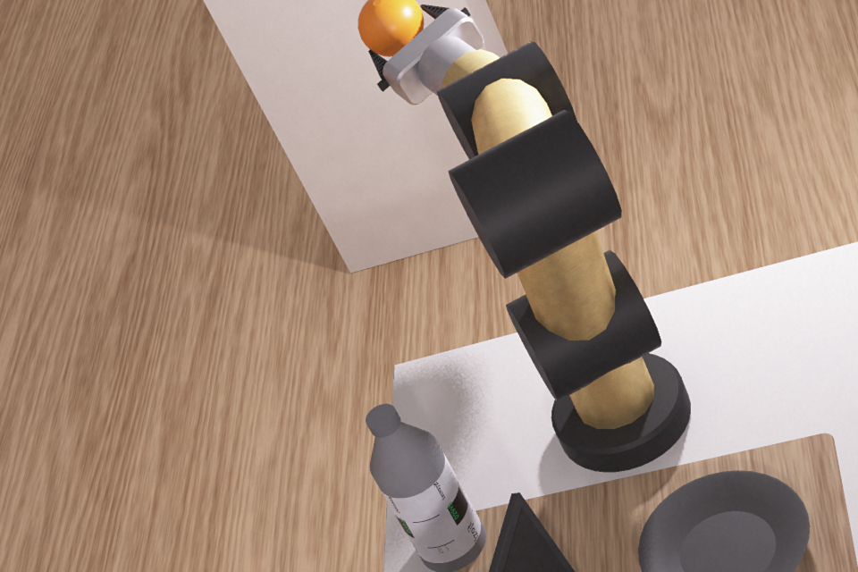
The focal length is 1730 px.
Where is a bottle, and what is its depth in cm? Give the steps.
Position in the image: (424, 492)
Edge pixels: (388, 504), (451, 468)
Size in the image = sqrt((451 - 388)**2 + (504 - 468)**2) = 73 px
Real size ~ 6.8 cm
Distance from the camera = focal length * real size / size in the image = 1730 * 6.8 / 73 = 161.2 cm
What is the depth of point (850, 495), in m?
1.567
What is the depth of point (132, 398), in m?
3.109
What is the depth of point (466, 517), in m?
1.657
